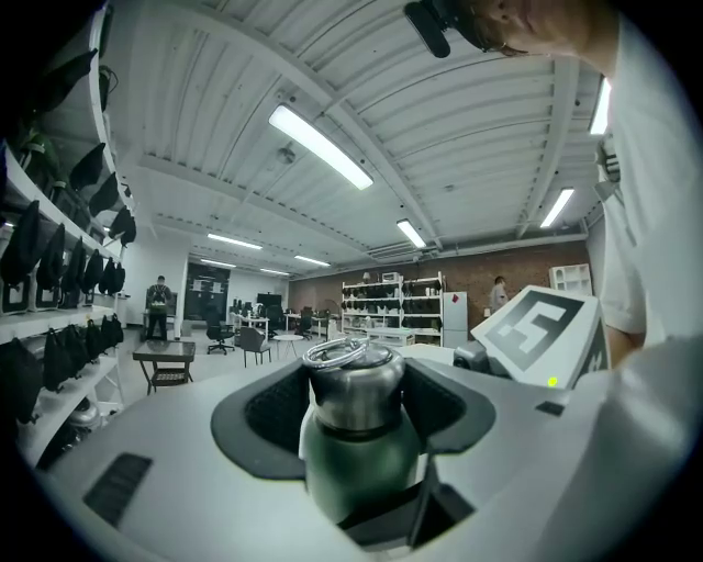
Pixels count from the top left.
<question>In this picture, how far from the camera is the surface at x=410, y=233 in feet?</question>
<answer>The camera sees the surface at x=410, y=233 at a depth of 9.6 ft.</answer>
<question>In this picture, how far from the camera is the surface at x=357, y=247 in feet?</question>
<answer>The camera sees the surface at x=357, y=247 at a depth of 14.2 ft.</answer>
<question>In this picture, how far from the camera is the surface at x=416, y=183 in feet?</question>
<answer>The camera sees the surface at x=416, y=183 at a depth of 7.0 ft.</answer>
<question>In this picture, how far from the camera is the surface at x=412, y=276 in feet?</question>
<answer>The camera sees the surface at x=412, y=276 at a depth of 14.8 ft.</answer>
<question>In this picture, how far from the camera is the surface at x=406, y=259 in feet?</question>
<answer>The camera sees the surface at x=406, y=259 at a depth of 15.1 ft.</answer>
<question>In this picture, how far from the camera is the surface at x=221, y=295 in feet?</question>
<answer>The camera sees the surface at x=221, y=295 at a depth of 15.1 ft.</answer>
<question>How far is the surface at x=427, y=283 from me, looking through this camera in feet?</question>
<answer>By my estimate, the surface at x=427, y=283 is 13.4 ft from the camera.</answer>
